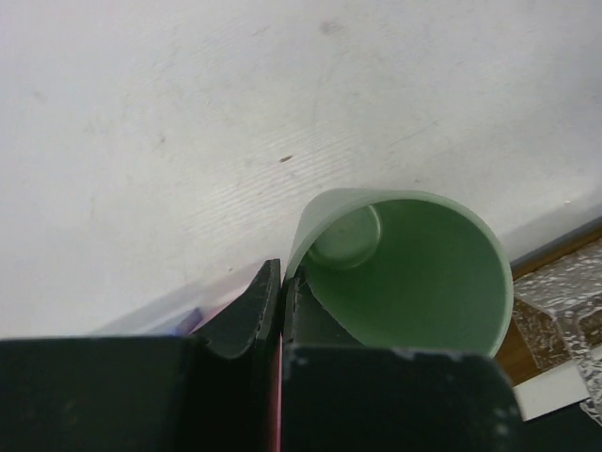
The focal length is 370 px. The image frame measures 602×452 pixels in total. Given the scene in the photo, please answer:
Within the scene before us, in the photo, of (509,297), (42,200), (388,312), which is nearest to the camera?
(509,297)

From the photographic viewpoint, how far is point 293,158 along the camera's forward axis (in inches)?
14.23

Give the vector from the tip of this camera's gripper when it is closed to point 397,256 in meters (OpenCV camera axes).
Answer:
(0.062, -0.002, 0.066)

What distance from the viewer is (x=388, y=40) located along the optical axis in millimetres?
345

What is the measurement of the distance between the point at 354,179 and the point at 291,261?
0.246m

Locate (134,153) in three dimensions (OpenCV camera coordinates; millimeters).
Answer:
(-164, -76, 369)

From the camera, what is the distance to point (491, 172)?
13.92 inches

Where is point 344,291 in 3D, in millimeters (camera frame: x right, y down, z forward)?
(27, 37, 223)

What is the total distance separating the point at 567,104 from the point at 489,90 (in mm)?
74

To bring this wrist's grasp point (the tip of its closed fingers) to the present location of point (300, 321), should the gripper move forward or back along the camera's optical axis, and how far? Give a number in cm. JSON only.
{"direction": "back", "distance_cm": 6.2}

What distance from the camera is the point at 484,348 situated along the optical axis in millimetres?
142

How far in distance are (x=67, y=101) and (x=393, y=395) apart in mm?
436

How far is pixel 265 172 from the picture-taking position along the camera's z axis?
36.4 centimetres

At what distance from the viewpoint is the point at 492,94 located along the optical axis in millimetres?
346

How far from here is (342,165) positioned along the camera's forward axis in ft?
1.181

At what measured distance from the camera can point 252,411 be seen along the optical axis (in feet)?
0.202

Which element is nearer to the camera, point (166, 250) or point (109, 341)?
point (109, 341)

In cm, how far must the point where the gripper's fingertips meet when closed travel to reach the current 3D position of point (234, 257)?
23.4

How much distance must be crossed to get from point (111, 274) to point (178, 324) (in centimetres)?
8.9

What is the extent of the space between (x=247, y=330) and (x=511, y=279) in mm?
106

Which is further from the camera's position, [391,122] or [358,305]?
[391,122]

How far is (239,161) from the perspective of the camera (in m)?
0.365

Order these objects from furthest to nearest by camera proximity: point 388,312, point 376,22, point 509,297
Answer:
point 376,22
point 388,312
point 509,297

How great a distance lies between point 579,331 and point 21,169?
1.691 ft

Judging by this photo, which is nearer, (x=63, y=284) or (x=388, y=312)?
(x=388, y=312)

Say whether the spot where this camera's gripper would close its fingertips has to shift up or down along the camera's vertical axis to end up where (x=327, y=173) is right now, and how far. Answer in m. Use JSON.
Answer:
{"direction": "up", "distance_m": 0.072}

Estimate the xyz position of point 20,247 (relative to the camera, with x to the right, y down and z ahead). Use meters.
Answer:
(-0.294, 0.018, 0.385)
